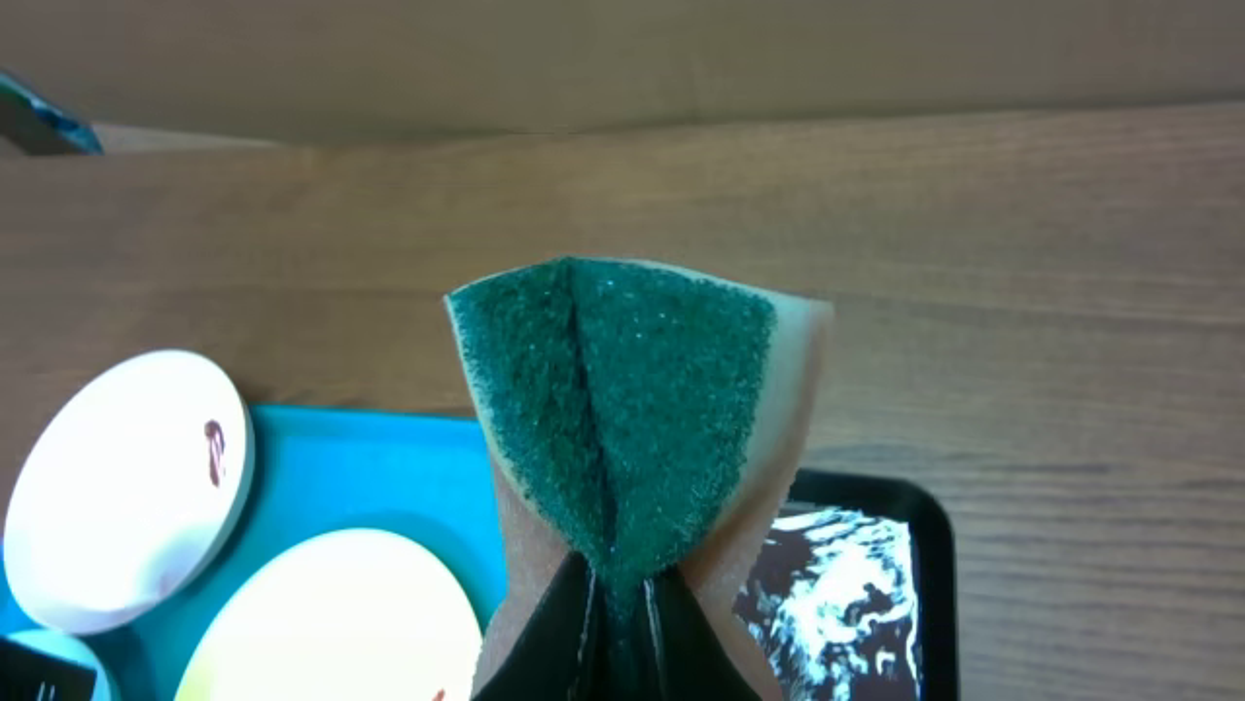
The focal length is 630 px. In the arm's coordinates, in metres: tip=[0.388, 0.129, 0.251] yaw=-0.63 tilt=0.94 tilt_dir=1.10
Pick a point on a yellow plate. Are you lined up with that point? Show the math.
Yellow plate: pixel (347, 624)
Where the gripper would land if it went straight down: (727, 655)
Offset right in the image ~ -0.216 m
Offset up in the image ~ 0.017 m
Image right, in the arm's axes = (cos(yaw), sin(yaw)) = (cos(-0.63), sin(-0.63)) = (0.808, -0.589)
Image up, in the arm's axes = (-sin(yaw), cos(yaw)) = (0.589, 0.808)
Move = offset right * image right + offset up * image up = -0.216 * (0.808, -0.589) + 0.017 * (0.589, 0.808) = (-0.165, 0.141) m
New position = tip + move = (0.388, 0.129) + (-0.165, 0.141) = (0.223, 0.270) m
Length of the move = sqrt((-0.165)**2 + 0.141**2) = 0.217 m
Lined up (within 0.02 m)? 0.217 >= 0.02, so no
